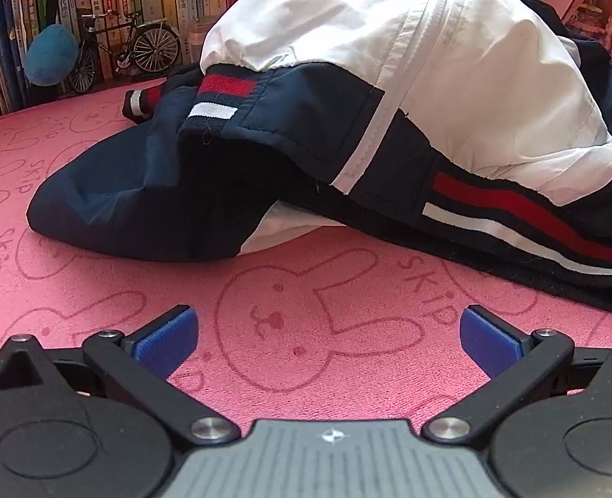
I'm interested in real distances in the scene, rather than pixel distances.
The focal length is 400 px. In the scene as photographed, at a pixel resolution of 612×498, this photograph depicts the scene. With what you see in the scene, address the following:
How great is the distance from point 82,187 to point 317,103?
0.153 meters

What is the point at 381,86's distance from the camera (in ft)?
0.585

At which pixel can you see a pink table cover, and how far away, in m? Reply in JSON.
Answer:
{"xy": [35, 147], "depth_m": 0.333}

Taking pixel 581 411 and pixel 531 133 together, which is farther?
pixel 531 133

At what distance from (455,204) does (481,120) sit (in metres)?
0.054

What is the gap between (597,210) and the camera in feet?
0.677

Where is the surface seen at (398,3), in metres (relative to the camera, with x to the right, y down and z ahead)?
(0.049, -0.134, 0.188)

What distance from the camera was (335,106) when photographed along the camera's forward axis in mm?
173

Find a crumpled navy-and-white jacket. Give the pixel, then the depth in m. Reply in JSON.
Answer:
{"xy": [442, 88], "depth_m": 0.193}

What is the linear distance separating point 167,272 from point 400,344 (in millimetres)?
134

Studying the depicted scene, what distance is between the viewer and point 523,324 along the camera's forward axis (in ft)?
0.657

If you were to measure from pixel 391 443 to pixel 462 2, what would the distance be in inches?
8.99

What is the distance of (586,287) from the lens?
209mm

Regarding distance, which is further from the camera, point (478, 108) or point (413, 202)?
point (413, 202)

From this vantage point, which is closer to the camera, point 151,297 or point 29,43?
point 151,297

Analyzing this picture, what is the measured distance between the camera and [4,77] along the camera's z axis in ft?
1.234

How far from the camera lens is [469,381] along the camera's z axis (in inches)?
6.99

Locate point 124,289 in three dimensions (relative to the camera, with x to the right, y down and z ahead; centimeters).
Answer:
(-10.3, 2.4, 21.2)

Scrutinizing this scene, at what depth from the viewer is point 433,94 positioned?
19.3cm
